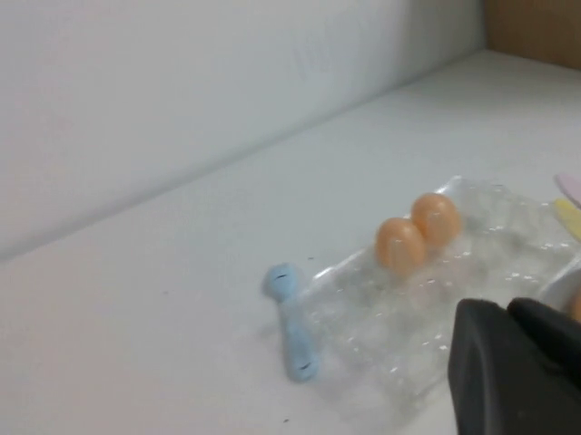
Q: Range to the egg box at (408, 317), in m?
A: About 0.470 m.
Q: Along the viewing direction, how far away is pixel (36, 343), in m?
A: Its depth is about 0.573 m.
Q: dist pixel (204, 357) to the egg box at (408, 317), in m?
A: 0.183 m
